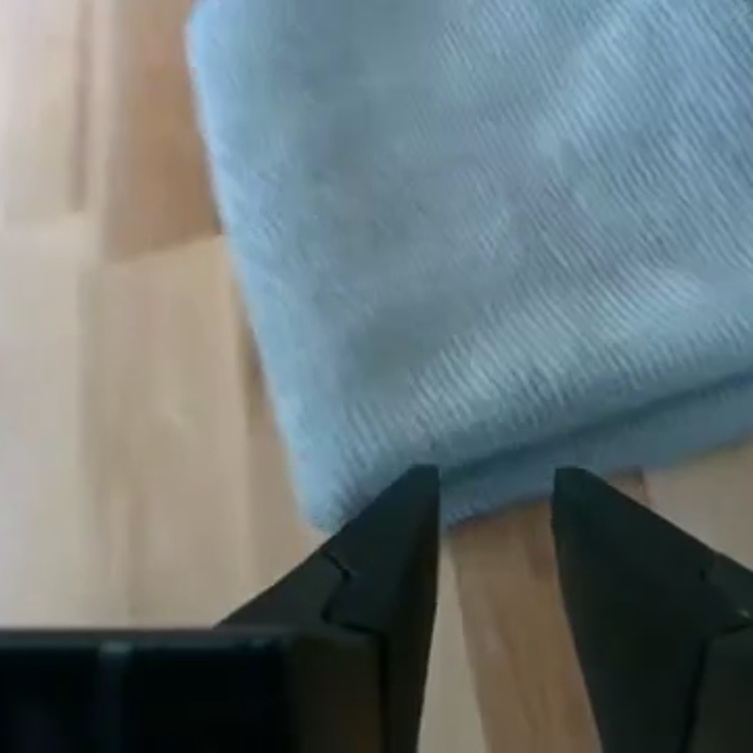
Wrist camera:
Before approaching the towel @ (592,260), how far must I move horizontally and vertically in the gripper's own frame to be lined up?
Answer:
right: 20 mm, up: 31 mm
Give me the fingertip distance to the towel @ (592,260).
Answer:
59 mm
